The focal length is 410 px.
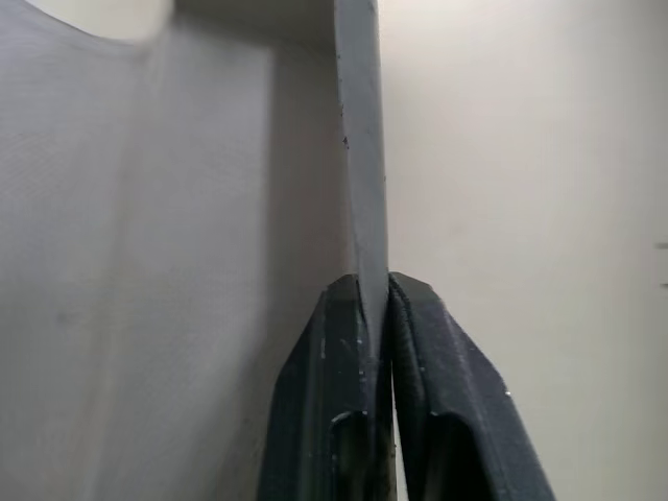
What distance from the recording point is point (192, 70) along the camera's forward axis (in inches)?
5.27

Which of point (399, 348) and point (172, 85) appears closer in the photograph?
point (399, 348)

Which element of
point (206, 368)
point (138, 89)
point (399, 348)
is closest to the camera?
point (399, 348)

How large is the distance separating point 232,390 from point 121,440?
0.084ft

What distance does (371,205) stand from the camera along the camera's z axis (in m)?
0.083

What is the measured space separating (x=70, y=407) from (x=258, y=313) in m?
0.047

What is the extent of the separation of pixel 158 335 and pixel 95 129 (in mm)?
70

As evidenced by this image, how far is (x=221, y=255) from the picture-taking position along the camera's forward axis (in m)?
0.109

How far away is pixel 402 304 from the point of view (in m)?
0.073

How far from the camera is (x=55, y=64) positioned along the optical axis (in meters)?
0.133

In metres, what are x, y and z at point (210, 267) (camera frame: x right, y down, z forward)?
(-0.032, 0.004, 0.107)

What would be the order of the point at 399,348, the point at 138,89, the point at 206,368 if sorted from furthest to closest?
the point at 138,89
the point at 206,368
the point at 399,348

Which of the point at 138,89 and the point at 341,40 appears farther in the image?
the point at 138,89

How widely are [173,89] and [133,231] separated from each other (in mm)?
51

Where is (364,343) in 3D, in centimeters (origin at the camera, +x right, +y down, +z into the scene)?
(0.5, 1.5, 6.7)

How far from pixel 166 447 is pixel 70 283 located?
5.0 cm

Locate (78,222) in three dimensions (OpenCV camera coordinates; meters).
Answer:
(-0.070, -0.008, 0.113)

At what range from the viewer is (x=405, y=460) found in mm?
64

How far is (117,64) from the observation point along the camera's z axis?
0.134 metres

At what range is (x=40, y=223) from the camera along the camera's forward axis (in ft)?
0.368

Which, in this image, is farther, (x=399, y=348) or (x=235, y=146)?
(x=235, y=146)

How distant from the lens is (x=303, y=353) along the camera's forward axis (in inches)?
2.62

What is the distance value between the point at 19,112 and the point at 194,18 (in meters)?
0.064
